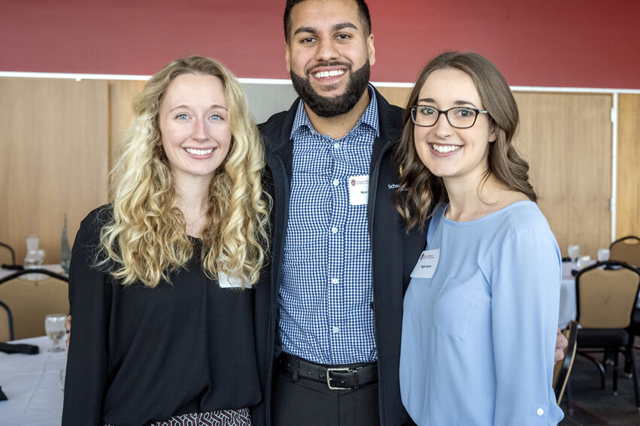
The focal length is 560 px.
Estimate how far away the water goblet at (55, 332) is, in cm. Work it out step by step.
Endpoints: (55, 313), (55, 352)
Real size ≈ 18.2 cm
Size in pixels = 352 - 313 = 39 px
Distance from the camera = focal length · real size / size in pixels = 560 · 18.2 / 39 = 261.3 cm
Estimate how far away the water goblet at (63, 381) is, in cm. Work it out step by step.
Endpoints: (63, 367), (63, 395)
Real size ≈ 10.7 cm
Size in pixels = 395 - 367 = 28 px
Distance from the camera = focal length · real size / size in pixels = 560 · 10.7 / 28 = 214.0 cm
